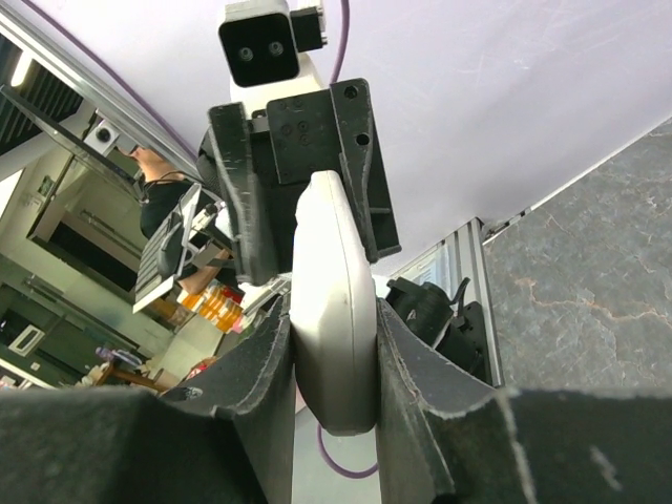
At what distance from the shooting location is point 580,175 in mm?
723

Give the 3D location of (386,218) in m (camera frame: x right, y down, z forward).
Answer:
(0.030, -0.020, 0.267)

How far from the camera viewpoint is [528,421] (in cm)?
3.3

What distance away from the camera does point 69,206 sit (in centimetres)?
511.0

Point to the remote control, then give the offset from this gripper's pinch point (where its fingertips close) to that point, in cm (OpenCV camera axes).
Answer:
(333, 282), offset (-0.1, -1.0, -3.7)

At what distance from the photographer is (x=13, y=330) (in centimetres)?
467.7

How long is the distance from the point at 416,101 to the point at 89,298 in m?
5.264

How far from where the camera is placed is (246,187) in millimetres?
228

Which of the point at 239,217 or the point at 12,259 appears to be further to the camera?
the point at 12,259

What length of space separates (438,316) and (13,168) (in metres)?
4.960

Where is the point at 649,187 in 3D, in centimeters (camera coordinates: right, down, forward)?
(37.4, -7.7, 53.3)

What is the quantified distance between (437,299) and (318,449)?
1.200 ft

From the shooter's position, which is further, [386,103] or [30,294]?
[30,294]

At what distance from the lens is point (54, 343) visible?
15.737ft

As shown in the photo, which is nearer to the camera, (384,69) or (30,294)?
(384,69)

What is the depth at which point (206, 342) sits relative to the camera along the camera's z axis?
5.249 metres

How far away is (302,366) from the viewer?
0.386 feet

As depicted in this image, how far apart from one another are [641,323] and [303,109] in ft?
1.281
